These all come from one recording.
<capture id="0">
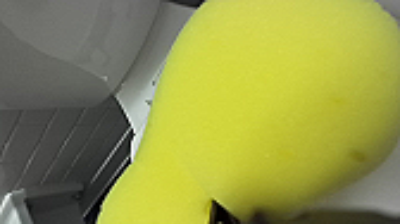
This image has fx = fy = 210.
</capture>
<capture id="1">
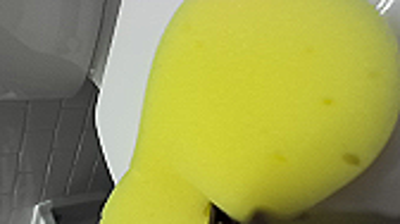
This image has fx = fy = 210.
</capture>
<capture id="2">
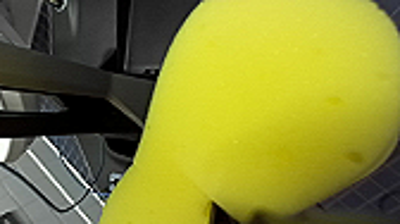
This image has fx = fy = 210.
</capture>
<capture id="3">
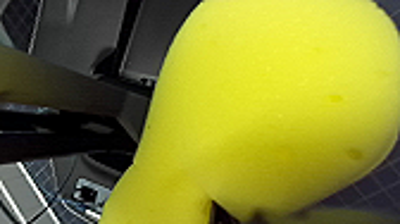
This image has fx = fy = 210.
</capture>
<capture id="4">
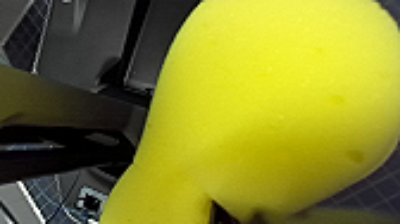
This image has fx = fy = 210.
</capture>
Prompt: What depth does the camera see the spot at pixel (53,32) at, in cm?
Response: 47.6 centimeters

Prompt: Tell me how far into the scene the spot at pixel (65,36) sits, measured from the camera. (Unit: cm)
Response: 46.7 centimeters

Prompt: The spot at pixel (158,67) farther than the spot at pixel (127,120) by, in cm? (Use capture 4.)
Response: 21.4 centimeters

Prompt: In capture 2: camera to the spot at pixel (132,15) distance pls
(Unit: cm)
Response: 47.0 centimeters

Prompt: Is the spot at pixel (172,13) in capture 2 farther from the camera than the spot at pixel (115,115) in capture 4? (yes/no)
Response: yes

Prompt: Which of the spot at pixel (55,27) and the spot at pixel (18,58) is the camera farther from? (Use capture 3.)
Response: the spot at pixel (55,27)

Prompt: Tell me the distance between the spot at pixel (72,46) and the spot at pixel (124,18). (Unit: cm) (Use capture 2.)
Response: 15.7 centimeters

